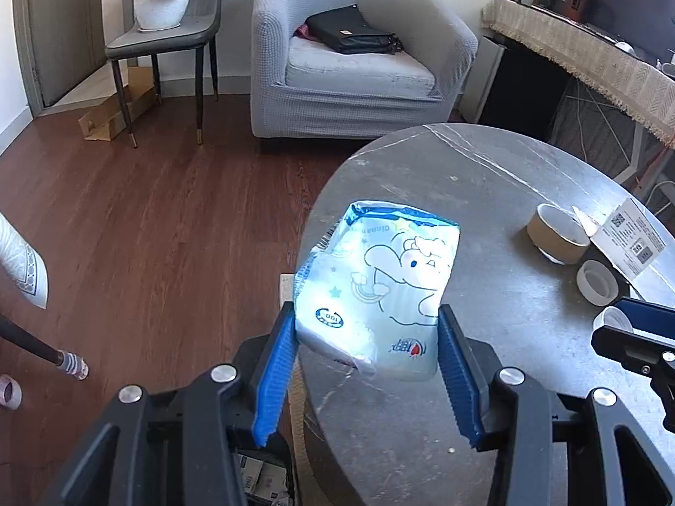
The tape roll at pixel 547,232 lies at a distance from the white-and-blue plastic packet at pixel 369,287 of about 18 cm.
Seen from the camera, of the tape roll at pixel 547,232 and the cartoon elephant at pixel 409,282 the further one is the tape roll.
To fit around the cartoon elephant at pixel 409,282, the fingers should spread 3 cm.
The white-and-blue plastic packet at pixel 369,287 appears at a camera distance of 13 cm.
The white-and-blue plastic packet at pixel 369,287 is approximately 6 cm in width.
